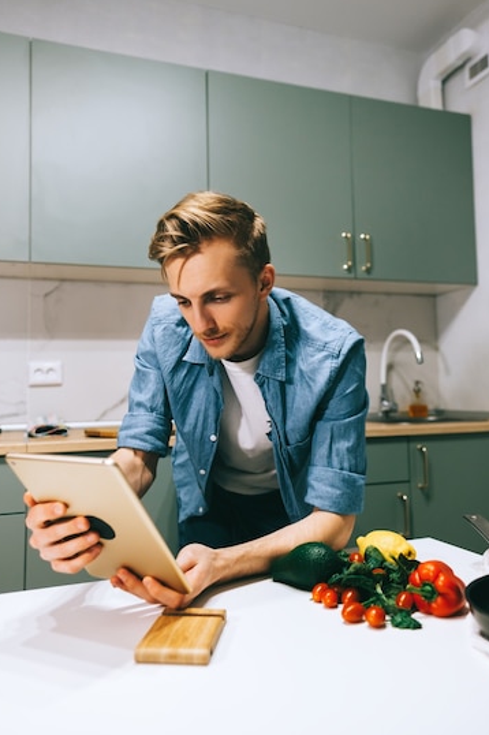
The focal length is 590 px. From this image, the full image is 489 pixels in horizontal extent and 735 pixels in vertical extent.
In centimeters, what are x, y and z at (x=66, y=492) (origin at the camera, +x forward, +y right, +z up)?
(75, -22, -16)

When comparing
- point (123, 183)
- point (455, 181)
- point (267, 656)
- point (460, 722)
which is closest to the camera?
point (460, 722)

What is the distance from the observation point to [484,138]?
2.77 meters

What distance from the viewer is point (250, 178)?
7.90ft

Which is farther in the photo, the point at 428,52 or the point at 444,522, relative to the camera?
the point at 428,52

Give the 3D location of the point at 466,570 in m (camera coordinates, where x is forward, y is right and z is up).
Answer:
(0.97, 0.36, -0.33)

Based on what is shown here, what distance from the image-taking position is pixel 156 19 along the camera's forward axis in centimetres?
266

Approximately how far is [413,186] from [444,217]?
22cm

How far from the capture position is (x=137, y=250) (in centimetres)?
225

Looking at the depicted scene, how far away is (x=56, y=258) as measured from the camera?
215 centimetres

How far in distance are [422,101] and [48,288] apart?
2.15 metres

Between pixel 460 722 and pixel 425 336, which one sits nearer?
pixel 460 722

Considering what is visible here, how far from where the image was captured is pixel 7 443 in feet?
6.24

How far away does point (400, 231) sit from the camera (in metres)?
2.66

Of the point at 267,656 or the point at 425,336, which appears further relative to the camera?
the point at 425,336

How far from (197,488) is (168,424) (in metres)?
0.21

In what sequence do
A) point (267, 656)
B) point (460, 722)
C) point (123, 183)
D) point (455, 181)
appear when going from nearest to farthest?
point (460, 722), point (267, 656), point (123, 183), point (455, 181)

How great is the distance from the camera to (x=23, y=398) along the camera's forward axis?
2.41 m

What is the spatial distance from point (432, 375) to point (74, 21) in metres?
2.41

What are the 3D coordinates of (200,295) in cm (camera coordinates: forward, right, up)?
(114, -9, 14)

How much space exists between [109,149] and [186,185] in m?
0.32

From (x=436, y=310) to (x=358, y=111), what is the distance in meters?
1.13

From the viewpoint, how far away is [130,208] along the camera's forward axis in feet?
7.36
